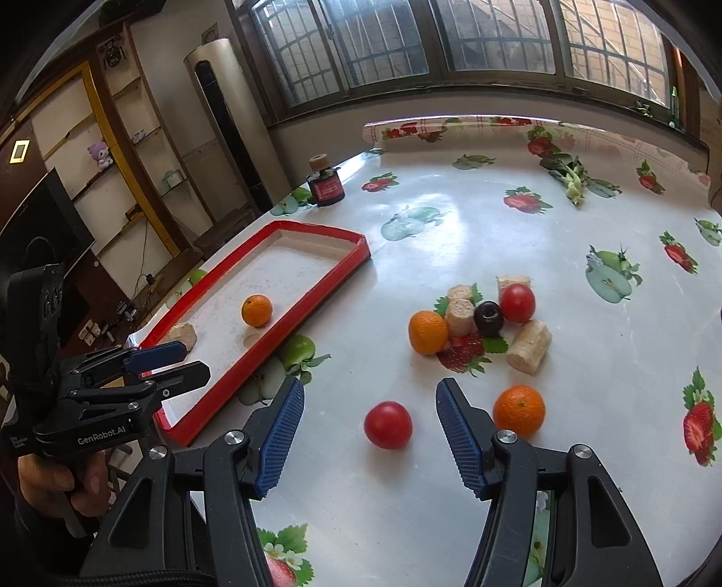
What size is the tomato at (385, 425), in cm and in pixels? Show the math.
Physical span ≈ 3.1 cm
Opposite edges: (363, 425), (412, 425)
Span in the image = 412 - 363 = 49 px
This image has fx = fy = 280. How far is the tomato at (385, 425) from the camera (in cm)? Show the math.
Depth = focal length · physical span / span in the image = 280 · 3.1 / 49 = 17.7 cm
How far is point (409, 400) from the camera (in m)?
0.199
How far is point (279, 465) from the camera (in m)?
0.080
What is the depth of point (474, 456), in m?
0.071
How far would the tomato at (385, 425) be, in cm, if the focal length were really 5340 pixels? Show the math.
Depth = focal length · physical span / span in the image = 5340 · 3.1 / 49 = 337.8 cm
